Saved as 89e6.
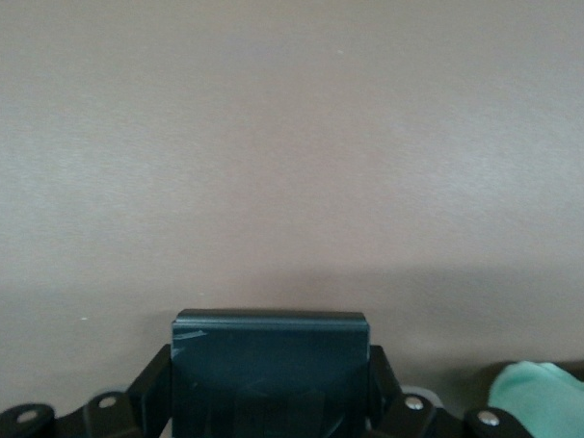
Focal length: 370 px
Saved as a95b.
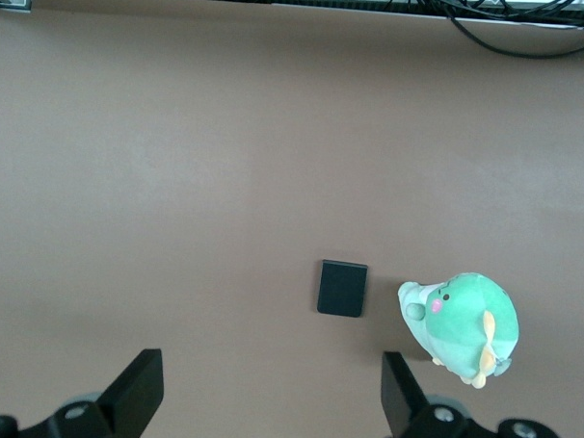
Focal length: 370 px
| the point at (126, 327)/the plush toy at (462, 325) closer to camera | The plush toy at (462, 325). |
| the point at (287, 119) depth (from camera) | 60.5 cm. |
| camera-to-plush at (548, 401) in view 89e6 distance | 14.3 cm. |
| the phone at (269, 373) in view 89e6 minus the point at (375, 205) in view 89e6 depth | -3.1 cm. |
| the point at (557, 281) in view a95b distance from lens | 57.8 cm. |
